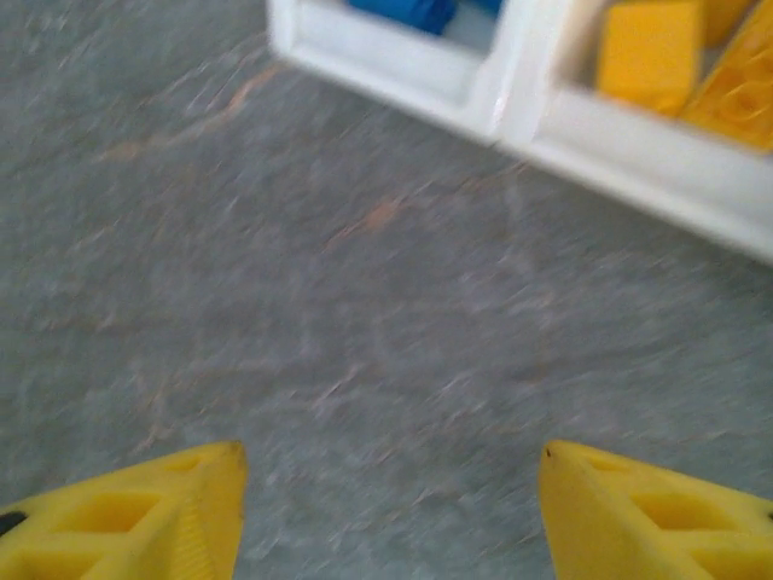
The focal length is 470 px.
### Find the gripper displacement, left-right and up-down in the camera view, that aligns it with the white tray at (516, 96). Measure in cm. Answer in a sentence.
For the TCP to aim directly at the white tray at (516, 96), the required in-plane correction is 4.5 cm to the right and 6.0 cm up.

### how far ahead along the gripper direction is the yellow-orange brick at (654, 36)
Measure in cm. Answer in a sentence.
Depth-wise, along the approach, the yellow-orange brick at (654, 36) lies in front of the fingers by 12.7 cm.

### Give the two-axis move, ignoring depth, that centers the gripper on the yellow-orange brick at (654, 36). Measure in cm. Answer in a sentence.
Depth aside, aligning with the yellow-orange brick at (654, 36) needs a move of 9.7 cm to the right and 8.0 cm up.

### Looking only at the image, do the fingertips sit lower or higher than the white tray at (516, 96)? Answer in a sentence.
In the image, the fingertips appear lower than the white tray at (516, 96).

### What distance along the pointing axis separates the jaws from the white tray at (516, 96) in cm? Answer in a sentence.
The forward distance from the fingertips along the gripper's pointing direction to the white tray at (516, 96) is 11.5 cm.

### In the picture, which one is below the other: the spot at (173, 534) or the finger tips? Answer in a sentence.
The spot at (173, 534) appears below the finger tips in the picture.

